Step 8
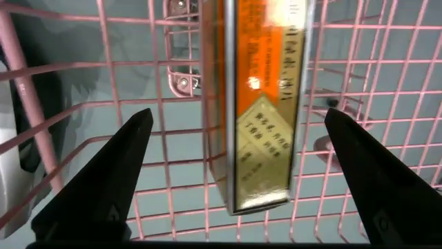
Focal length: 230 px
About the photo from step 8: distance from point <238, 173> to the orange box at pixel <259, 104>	33 mm.
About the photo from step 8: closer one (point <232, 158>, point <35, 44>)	Point <232, 158>.
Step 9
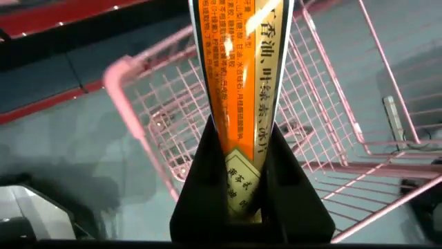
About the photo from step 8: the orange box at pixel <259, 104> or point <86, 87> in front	The orange box at pixel <259, 104>.
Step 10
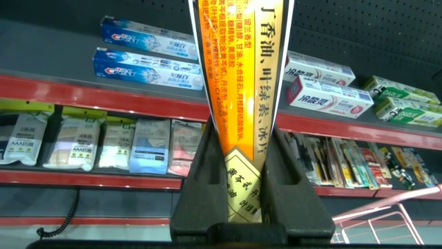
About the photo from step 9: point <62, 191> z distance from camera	830 mm.
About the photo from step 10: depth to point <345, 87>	518 mm.
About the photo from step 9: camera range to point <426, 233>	1305 mm.
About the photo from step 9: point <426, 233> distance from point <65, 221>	1771 mm.
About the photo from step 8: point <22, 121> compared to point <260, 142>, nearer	Point <260, 142>.
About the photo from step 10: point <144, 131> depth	793 mm.
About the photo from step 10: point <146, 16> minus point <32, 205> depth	-387 mm.
